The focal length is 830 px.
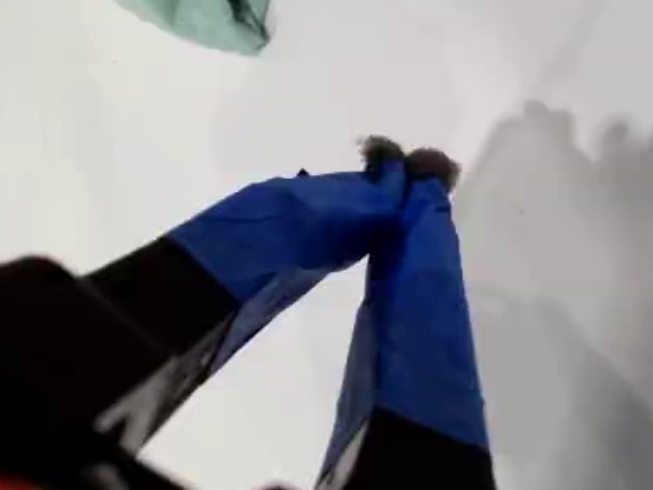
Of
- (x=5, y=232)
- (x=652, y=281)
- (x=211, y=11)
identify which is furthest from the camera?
(x=5, y=232)

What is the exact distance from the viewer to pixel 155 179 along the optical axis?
0.355 metres

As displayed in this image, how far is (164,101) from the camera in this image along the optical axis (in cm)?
35.2

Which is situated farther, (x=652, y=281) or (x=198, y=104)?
(x=198, y=104)

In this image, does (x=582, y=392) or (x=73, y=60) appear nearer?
(x=582, y=392)

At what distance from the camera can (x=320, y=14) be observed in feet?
0.973

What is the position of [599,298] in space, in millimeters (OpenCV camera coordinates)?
(76, 15, 230)

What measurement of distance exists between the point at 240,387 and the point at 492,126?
0.140 m

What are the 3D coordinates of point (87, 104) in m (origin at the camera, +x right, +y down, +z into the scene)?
(-0.108, -0.064, 0.386)

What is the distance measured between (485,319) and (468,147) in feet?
0.176

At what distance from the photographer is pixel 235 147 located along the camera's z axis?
0.324 metres

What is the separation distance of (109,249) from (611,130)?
23.0cm

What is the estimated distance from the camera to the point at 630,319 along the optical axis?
0.735 feet

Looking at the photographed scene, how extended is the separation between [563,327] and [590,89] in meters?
0.068

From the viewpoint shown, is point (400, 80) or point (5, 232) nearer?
point (400, 80)

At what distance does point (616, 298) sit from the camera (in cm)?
22.6

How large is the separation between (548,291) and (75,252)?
9.17 inches

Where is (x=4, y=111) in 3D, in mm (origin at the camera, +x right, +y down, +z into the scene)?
(-161, -67, 431)

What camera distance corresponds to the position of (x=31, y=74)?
1.363ft

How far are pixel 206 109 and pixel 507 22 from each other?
135 millimetres

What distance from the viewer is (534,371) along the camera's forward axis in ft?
0.791

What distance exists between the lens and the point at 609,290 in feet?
0.746

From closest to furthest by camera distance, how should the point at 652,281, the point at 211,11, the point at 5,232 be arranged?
the point at 652,281 → the point at 211,11 → the point at 5,232
